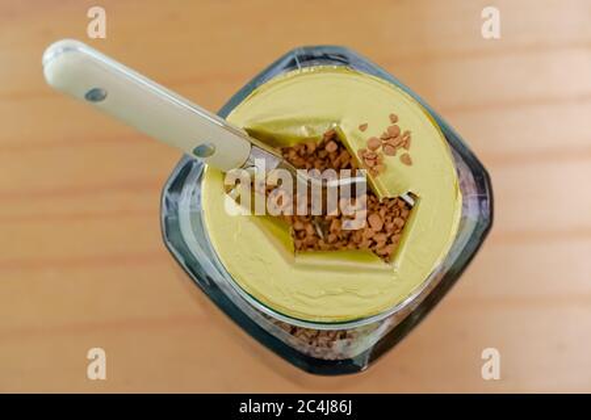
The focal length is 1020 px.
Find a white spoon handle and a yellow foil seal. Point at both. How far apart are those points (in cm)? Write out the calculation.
White spoon handle: pixel (143, 105), depth ≈ 22.8 cm
Yellow foil seal: pixel (336, 269), depth ≈ 29.1 cm
Offset in the image plane ≈ 6.1 cm
Depth offset = 29.1 - 22.8 = 6.3 cm
Total distance = √(offset in the image plane² + depth offset²) = √(6.1² + 6.3²) = 8.8 cm
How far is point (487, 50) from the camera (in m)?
0.346
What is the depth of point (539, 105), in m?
0.344
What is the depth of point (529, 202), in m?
0.340
